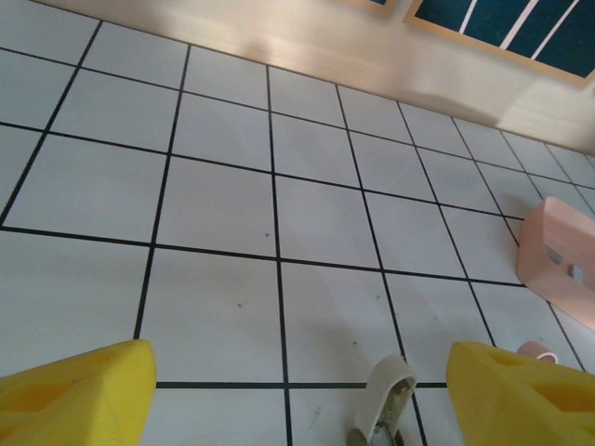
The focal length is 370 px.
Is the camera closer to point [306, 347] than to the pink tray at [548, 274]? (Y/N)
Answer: Y
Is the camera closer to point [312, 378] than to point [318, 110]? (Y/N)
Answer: Y
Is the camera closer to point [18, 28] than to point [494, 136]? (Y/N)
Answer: Y
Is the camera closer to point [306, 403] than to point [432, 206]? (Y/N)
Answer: Y
